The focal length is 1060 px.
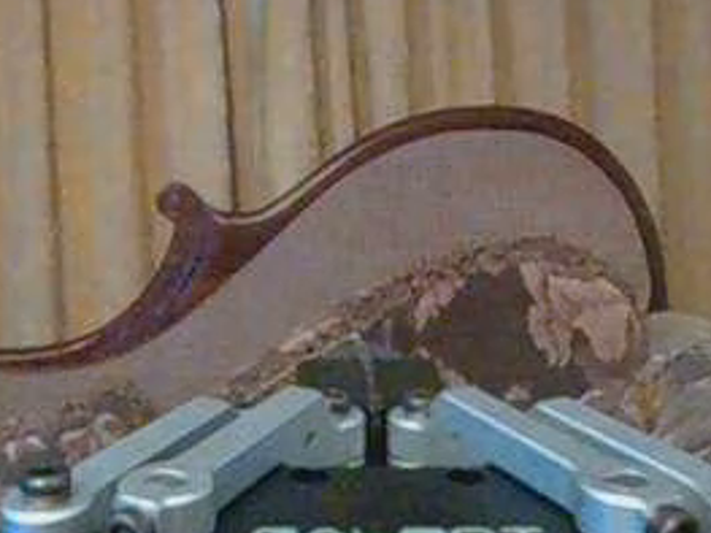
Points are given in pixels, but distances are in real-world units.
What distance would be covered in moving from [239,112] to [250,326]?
688mm

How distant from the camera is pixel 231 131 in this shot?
226.6 cm

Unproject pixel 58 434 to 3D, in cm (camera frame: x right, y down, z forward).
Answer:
(-43.4, 24.2, 156.6)

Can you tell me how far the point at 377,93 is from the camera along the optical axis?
2.311 meters

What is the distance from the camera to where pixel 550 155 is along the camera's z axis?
1.794 metres

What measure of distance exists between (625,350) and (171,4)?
4.072 ft

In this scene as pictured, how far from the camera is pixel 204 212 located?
1791mm

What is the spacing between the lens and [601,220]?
5.875 feet

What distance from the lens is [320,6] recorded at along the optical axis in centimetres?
226.7

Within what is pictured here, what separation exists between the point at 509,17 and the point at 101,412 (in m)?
1.288

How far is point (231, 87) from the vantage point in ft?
7.410

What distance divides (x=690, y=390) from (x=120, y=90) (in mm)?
1473

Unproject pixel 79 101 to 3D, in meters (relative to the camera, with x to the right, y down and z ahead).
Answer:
(-0.597, -0.358, 2.250)

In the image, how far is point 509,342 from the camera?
1.528 m

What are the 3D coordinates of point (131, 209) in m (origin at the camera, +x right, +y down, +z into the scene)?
(-0.486, -0.125, 2.286)

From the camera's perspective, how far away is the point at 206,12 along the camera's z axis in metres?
2.224

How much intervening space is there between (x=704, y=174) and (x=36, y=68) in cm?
149.6
